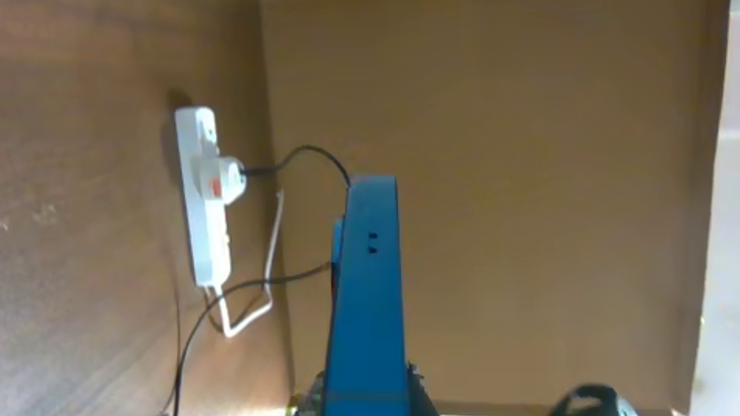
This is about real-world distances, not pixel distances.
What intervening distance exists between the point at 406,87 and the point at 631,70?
15.23 inches

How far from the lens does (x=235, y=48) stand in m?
0.762

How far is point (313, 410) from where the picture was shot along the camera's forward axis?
75mm

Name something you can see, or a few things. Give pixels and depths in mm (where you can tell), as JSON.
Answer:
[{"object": "white cord", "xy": [249, 320]}, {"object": "thin black cable", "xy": [311, 148]}, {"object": "socket", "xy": [202, 196], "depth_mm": 556}]

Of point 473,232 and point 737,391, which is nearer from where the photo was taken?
point 473,232

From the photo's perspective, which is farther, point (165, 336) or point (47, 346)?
point (165, 336)

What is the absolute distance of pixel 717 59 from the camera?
82.9 cm

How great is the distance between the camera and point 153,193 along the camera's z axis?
0.495 metres

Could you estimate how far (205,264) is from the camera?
58.6cm

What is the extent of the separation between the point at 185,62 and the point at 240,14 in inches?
9.93

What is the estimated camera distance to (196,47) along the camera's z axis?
2.022 ft

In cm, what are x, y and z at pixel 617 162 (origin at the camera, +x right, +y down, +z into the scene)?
(44.0, -8.1, 89.3)

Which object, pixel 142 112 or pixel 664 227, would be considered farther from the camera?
pixel 664 227

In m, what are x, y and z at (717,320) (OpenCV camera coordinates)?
(1.759, 0.570, 2.516)

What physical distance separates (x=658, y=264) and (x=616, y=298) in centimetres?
9.7

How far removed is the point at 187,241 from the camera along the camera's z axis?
0.566 meters

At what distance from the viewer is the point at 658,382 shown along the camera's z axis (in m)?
0.964

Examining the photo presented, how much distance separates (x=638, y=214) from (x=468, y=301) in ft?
1.134
